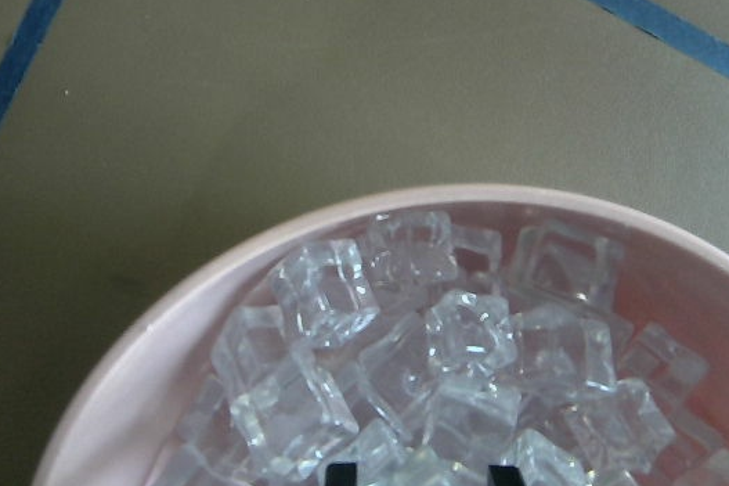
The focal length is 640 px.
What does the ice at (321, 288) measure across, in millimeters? 25 millimeters
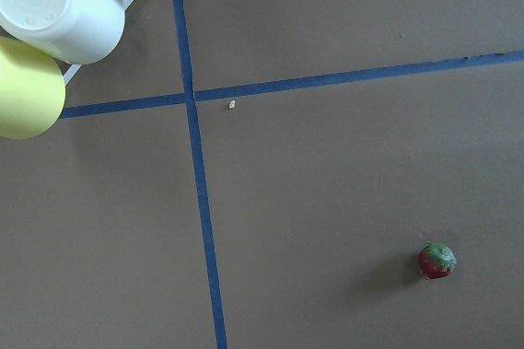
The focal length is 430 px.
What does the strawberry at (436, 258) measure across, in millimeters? 31 millimeters
